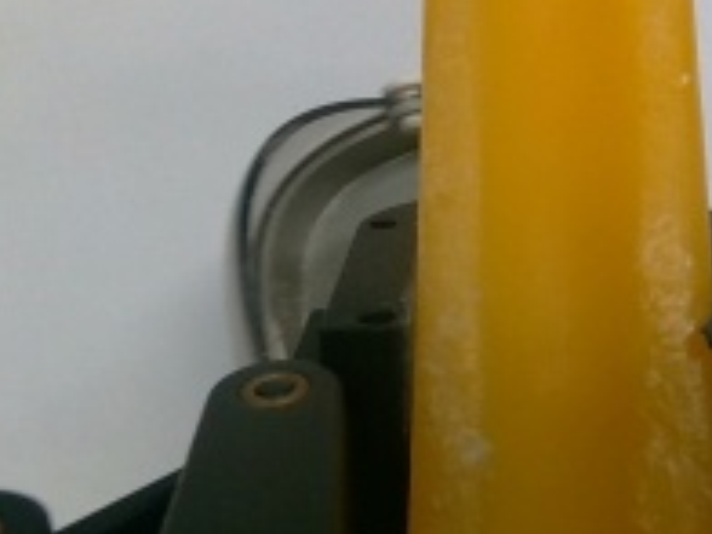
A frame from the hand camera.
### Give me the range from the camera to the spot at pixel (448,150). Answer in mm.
about 85 mm

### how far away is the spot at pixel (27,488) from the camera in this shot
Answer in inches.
about 7.4 in

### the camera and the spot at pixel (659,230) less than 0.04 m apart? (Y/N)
N

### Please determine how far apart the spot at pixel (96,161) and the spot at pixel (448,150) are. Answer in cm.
about 14.1 cm

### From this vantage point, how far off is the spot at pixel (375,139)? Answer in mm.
about 157 mm

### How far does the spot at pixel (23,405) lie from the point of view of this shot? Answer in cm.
about 19.2 cm

